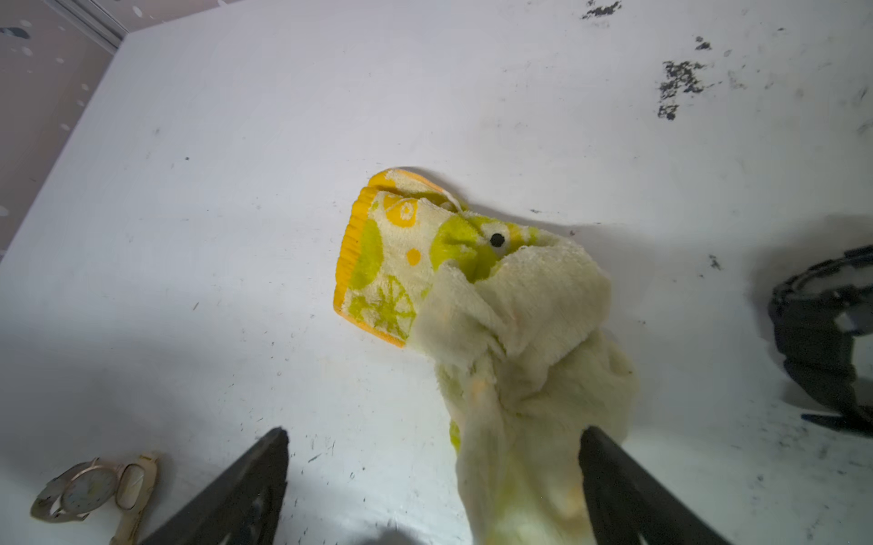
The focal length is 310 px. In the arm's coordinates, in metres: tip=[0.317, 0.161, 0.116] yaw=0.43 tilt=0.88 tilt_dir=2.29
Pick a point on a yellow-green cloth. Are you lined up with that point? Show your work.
Yellow-green cloth: at (496, 320)
Going straight down, the gripper lands at: (462, 432)
Gap right in the picture ≈ 0.016 m
Gap up in the picture ≈ 0.043 m
Picture right, in the arm's axes = (cos(yaw), sin(yaw)) = (cos(0.43), sin(0.43)) = (0.909, 0.417)
Picture up, in the arm's axes = (-sin(yaw), cos(yaw)) = (-0.417, 0.909)
Move = gap right · picture right + gap up · picture up = 0.016 · (0.909, 0.417) + 0.043 · (-0.417, 0.909) = (-0.003, 0.046) m
New position = tip + move = (0.317, 0.161) + (-0.003, 0.046) = (0.314, 0.207) m
Distance to move = √((-0.003)² + 0.046²) = 0.046 m
Lined up (within 0.02 m)? 0.046 ≥ 0.02, so no
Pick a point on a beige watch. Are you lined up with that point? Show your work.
Beige watch: at (94, 490)
Going straight down, the gripper lands at: (462, 432)
Gap right in the picture ≈ -0.326 m
Gap up in the picture ≈ -0.059 m
Picture right, in the arm's axes = (cos(yaw), sin(yaw)) = (cos(0.43), sin(0.43)) = (0.909, 0.417)
Picture up, in the arm's axes = (-sin(yaw), cos(yaw)) = (-0.417, 0.909)
Move = gap right · picture right + gap up · picture up = -0.326 · (0.909, 0.417) + (-0.059) · (-0.417, 0.909) = (-0.272, -0.190) m
New position = tip + move = (0.317, 0.161) + (-0.272, -0.190) = (0.045, -0.029) m
Distance to move = √((-0.272)² + (-0.190)²) = 0.332 m
Lined up (within 0.02 m)? 0.332 ≥ 0.02, so no
